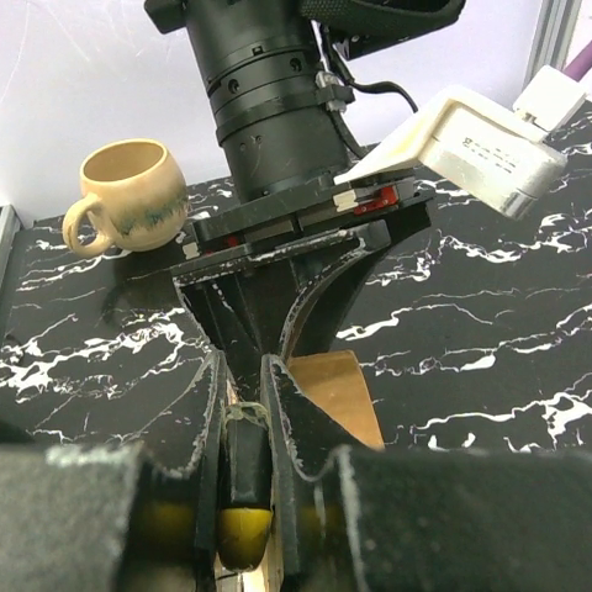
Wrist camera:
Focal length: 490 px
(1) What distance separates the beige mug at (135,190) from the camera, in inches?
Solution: 16.9 inches.
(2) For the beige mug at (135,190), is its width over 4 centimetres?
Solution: Yes.
